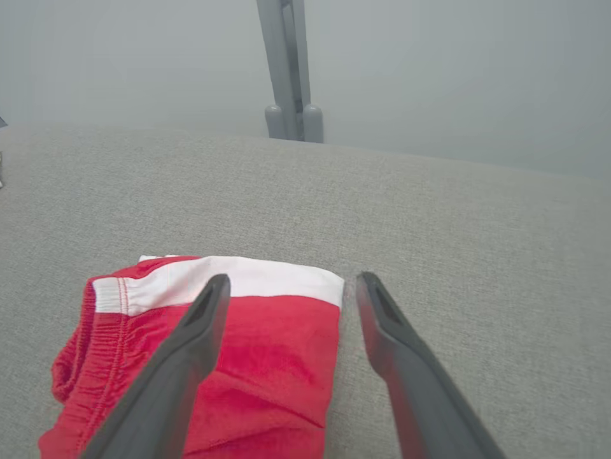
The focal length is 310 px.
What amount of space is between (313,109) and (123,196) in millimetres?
416

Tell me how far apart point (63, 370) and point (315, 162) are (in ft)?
0.893

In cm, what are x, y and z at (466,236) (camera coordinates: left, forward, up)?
(-13.0, 26.1, -0.6)

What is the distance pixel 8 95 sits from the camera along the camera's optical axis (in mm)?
793

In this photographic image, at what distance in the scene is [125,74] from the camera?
0.653 m

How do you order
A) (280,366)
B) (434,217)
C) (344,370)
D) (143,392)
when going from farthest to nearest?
(434,217) > (344,370) > (280,366) > (143,392)

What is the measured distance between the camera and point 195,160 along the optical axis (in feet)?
1.145

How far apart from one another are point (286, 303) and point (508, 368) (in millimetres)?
140

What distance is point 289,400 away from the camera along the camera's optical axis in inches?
6.03

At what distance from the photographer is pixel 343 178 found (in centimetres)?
31.6

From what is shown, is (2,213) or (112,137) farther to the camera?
(112,137)

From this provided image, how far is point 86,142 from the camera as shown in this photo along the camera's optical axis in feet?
1.309

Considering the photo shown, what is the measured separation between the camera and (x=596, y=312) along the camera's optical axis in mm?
215

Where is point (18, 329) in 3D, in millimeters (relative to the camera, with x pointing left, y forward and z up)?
(223, 227, -78)

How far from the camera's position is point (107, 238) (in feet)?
0.906

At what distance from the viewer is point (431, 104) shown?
1.773ft

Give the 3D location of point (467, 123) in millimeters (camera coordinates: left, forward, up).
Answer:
(-276, 547, 180)

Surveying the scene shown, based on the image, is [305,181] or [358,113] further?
[358,113]

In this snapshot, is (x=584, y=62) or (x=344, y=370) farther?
(x=584, y=62)

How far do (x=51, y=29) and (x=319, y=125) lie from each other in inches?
23.11

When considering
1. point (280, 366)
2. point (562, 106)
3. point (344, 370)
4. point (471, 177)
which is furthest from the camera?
point (562, 106)

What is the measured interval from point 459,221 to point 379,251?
0.256 feet

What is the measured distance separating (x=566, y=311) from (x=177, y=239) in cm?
29.5
